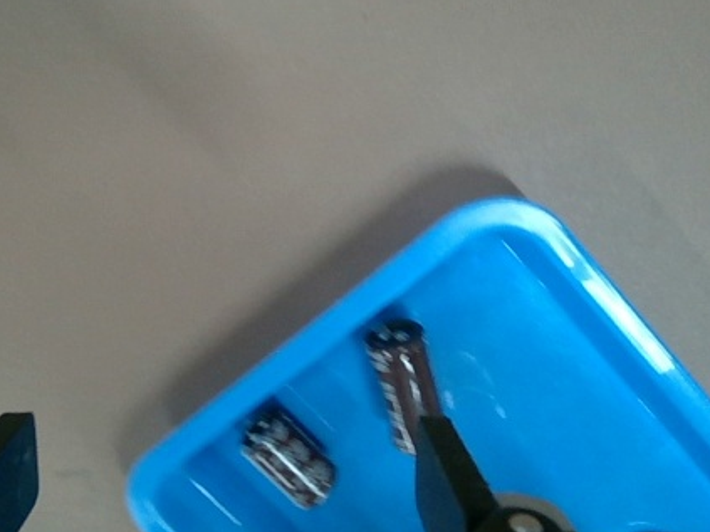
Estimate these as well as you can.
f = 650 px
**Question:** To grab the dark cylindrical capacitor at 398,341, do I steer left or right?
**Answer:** right

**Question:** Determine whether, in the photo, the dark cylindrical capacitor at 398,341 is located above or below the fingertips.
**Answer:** above

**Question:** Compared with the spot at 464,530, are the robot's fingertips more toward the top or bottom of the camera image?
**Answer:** top

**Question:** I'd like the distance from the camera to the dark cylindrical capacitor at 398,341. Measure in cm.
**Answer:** 31 cm

